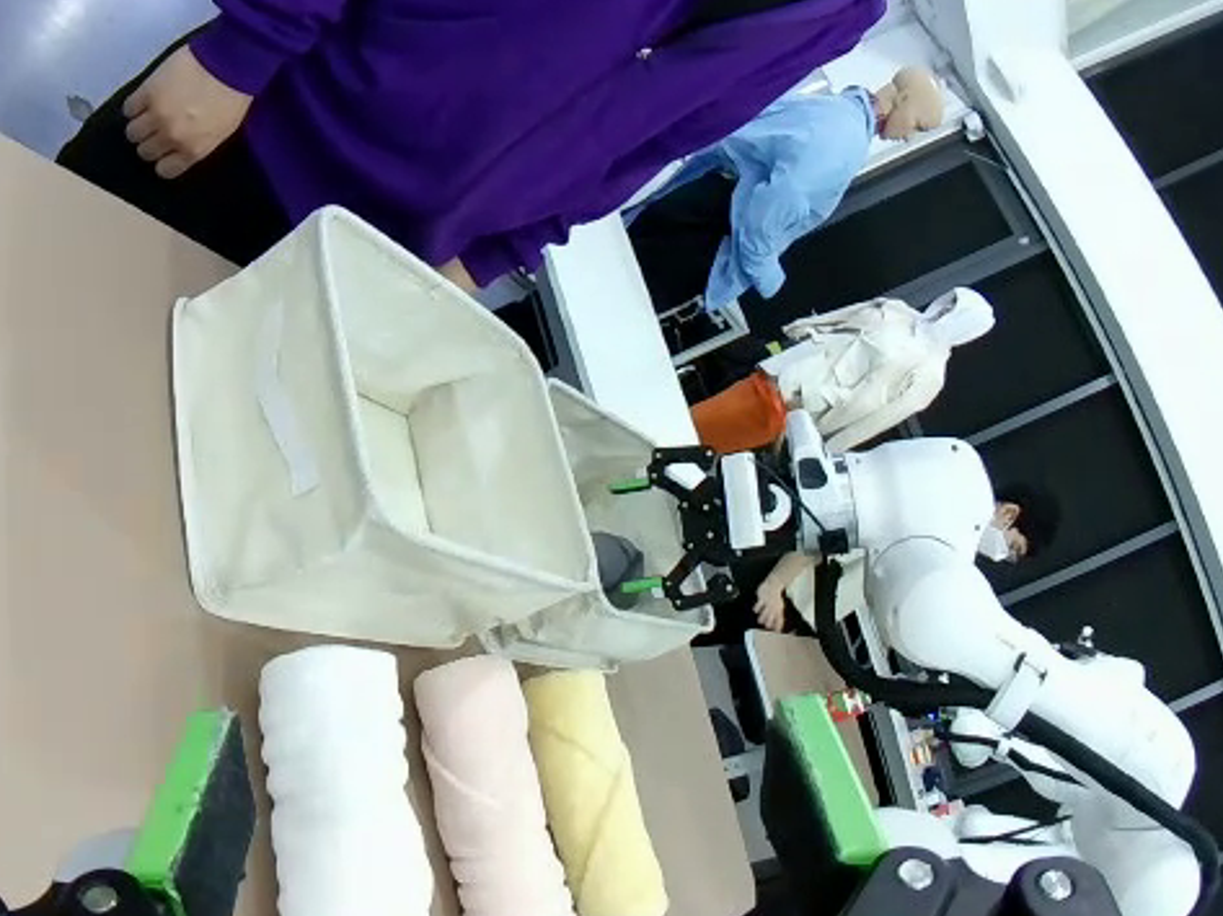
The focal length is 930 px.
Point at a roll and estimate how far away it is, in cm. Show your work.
Pixel: (482, 769)
Edges: (438, 827), (541, 802)
Size in pixels = sqrt((541 - 438)^2 + (827 - 802)^2) = 106 px
Physical size: about 7.2 cm
Distance from the camera = focal length * physical size / size in pixels = 930 * 7.2 / 106 = 63.2 cm
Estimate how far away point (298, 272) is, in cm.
53.7
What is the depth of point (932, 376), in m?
2.912
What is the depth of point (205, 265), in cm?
63.9
